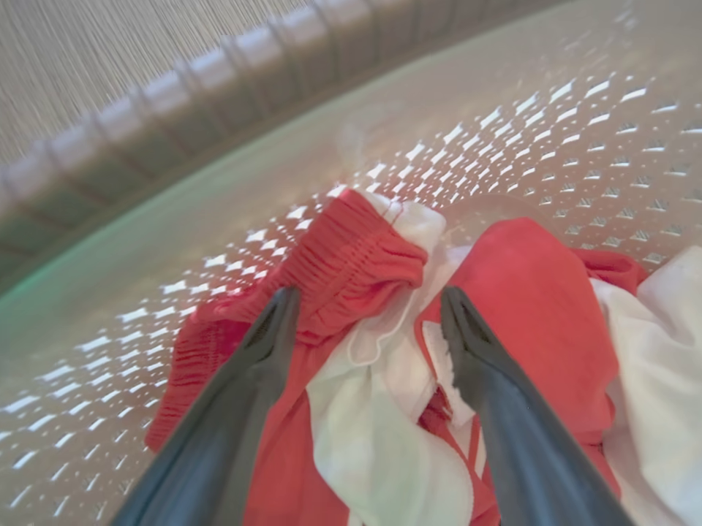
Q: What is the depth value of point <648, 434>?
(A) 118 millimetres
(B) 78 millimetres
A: A
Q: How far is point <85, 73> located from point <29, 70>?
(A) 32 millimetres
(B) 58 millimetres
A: A
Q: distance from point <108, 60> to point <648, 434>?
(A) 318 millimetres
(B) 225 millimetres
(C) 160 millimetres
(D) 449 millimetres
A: A
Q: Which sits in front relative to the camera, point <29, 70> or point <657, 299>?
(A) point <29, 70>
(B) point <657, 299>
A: B
